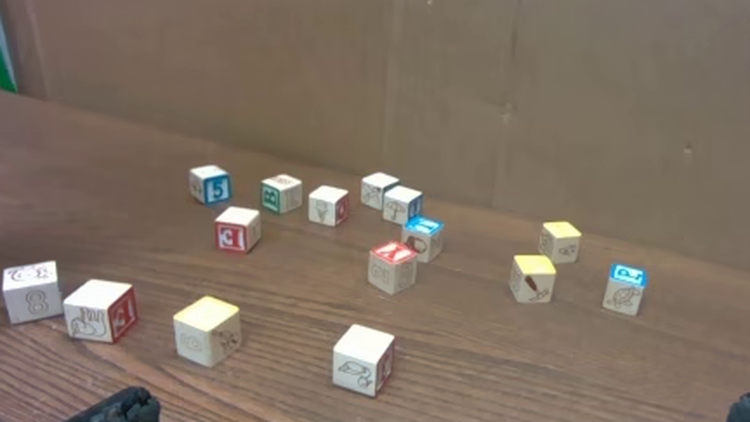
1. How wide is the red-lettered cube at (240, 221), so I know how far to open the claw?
Somewhere near 3.7 centimetres.
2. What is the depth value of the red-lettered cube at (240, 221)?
Close to 49.4 centimetres.
